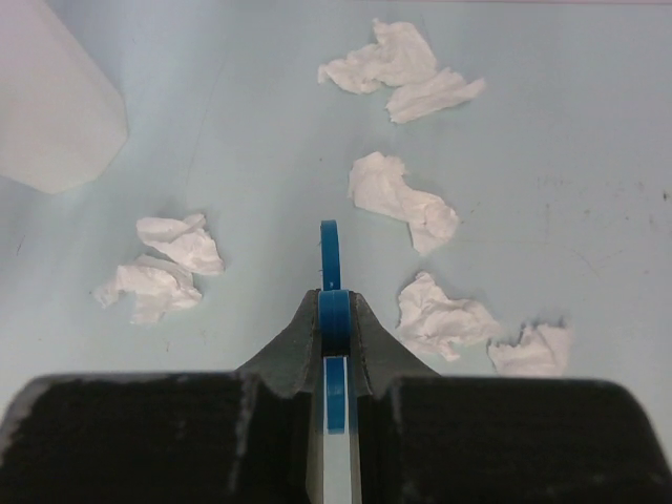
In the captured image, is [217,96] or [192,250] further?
[217,96]

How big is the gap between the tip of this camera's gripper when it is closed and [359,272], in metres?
0.257

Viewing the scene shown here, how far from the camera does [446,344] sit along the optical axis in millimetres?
371

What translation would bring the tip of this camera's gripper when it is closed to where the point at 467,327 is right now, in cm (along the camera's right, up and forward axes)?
(11.7, -4.9, 22.4)

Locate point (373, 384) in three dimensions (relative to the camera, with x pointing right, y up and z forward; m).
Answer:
(0.006, -0.022, 0.071)

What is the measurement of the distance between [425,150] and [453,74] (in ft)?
0.332

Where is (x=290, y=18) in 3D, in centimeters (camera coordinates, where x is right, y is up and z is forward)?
(-6.6, 30.8, 53.0)

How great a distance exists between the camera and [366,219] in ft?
1.387

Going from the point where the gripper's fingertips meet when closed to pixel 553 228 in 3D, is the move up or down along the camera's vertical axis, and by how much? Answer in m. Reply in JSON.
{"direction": "up", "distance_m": 0.042}

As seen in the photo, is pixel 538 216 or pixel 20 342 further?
pixel 20 342

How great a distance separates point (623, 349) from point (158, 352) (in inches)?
17.04

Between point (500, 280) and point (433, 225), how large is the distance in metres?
0.082

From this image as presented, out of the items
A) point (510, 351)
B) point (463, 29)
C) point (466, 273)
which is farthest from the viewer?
point (463, 29)

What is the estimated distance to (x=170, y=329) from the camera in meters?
0.419

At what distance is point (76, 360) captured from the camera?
424mm

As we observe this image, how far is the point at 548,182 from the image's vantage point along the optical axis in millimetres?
406

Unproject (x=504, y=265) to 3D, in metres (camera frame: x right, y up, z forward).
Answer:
(0.155, -0.010, 0.387)

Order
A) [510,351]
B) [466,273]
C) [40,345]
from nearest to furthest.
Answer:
[510,351], [466,273], [40,345]

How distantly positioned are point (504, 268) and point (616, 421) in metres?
0.377

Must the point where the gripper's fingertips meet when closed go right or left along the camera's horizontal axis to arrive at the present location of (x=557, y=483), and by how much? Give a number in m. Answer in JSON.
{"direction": "right", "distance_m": 0.017}

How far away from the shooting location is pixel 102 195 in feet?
1.594

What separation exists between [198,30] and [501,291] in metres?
0.506

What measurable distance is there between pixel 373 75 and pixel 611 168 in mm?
272

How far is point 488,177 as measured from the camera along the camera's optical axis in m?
0.417

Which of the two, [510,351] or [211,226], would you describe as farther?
[211,226]

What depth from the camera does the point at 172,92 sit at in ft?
1.704

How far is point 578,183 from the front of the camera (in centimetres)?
40.1
